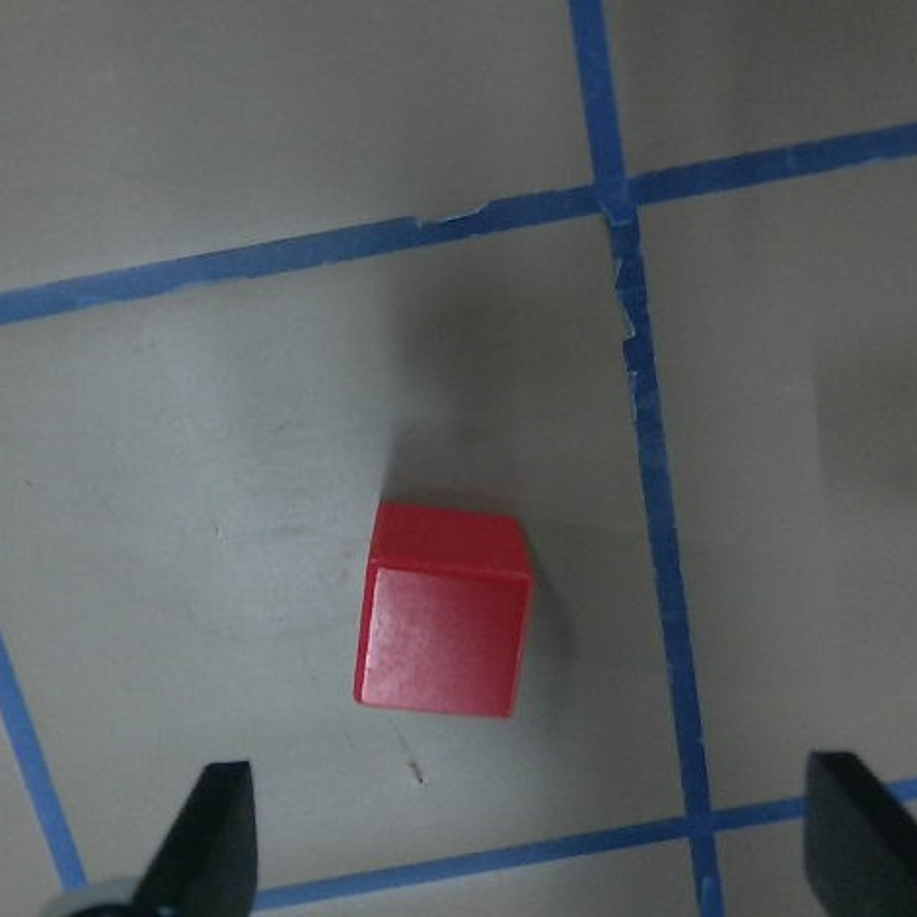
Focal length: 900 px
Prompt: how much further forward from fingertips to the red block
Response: around 4.1 inches

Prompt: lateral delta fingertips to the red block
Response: 0.5 inches to the left

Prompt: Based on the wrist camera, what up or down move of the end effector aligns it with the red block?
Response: 0.4 inches up

